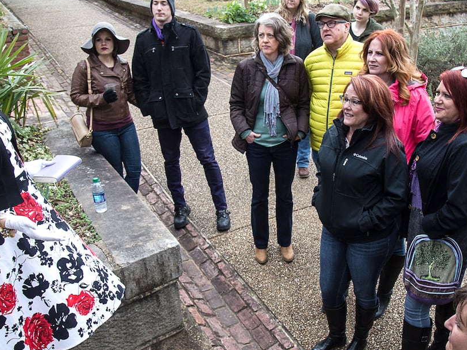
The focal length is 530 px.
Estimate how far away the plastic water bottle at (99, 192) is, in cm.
346.7
